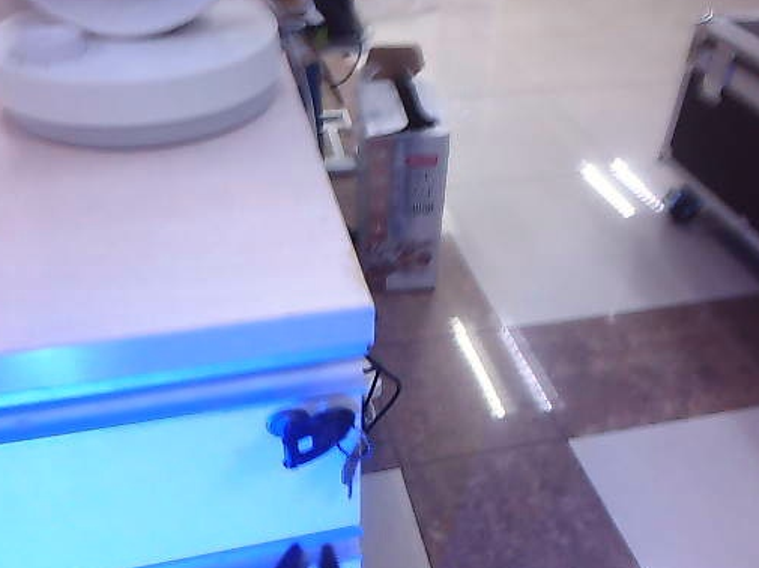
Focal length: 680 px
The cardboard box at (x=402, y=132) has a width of eighteen centimetres.
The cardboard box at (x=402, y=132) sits one hundred thirty-four centimetres from the camera.
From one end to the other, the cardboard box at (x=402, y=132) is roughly fifty-three centimetres.
